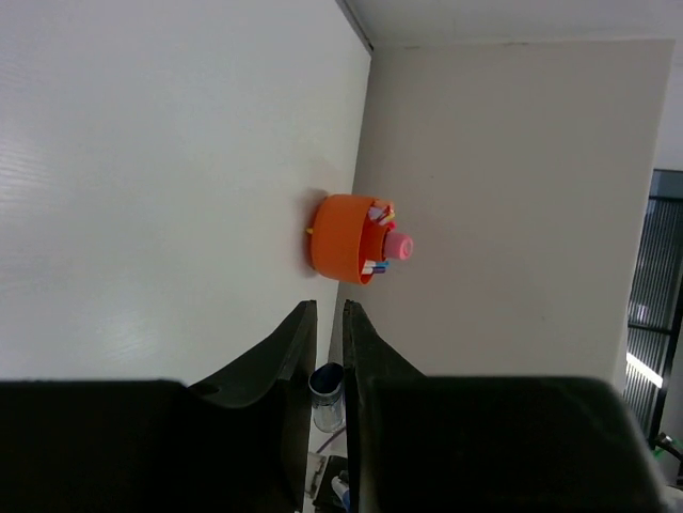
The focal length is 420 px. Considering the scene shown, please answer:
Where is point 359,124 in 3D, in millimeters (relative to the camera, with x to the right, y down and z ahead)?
(27, -264, 836)

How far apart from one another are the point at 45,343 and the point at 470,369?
31.02 inches

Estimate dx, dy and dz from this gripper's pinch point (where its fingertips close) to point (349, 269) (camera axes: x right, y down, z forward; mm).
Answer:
(13, 2, 509)

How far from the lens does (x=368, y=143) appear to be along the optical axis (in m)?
0.940

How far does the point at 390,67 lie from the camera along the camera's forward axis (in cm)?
91.6

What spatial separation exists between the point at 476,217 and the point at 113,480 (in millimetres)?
895

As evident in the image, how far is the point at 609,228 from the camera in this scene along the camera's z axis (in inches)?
31.08

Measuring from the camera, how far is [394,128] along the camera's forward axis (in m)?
0.919

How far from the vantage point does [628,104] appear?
0.770 m

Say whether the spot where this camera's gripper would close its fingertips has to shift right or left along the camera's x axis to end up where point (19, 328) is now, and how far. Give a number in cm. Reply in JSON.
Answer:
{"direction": "left", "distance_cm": 20.5}

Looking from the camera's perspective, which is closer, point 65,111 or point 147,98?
point 65,111

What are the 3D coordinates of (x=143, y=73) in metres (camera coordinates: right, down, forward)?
(-0.160, -0.145, 0.328)

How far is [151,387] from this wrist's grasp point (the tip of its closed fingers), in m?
0.115

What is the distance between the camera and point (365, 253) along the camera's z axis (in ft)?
2.231

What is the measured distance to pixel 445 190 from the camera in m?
0.889

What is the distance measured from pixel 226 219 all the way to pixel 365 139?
0.554 meters

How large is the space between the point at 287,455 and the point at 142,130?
32.5 cm

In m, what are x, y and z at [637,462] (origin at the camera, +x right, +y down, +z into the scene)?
(0.021, 0.015, 0.030)

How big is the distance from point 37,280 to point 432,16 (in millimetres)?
755

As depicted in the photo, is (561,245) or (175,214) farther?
(561,245)

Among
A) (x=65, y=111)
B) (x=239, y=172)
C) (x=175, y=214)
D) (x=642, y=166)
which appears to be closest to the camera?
(x=65, y=111)

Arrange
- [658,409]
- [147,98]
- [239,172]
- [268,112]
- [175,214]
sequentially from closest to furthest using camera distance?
[147,98], [175,214], [239,172], [268,112], [658,409]

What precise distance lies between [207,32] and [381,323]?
70.1 centimetres

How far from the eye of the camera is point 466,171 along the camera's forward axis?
0.873 meters

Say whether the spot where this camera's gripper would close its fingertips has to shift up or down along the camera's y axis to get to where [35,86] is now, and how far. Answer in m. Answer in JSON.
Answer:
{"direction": "up", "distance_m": 0.123}

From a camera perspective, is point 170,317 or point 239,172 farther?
point 239,172

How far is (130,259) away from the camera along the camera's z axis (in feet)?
1.137
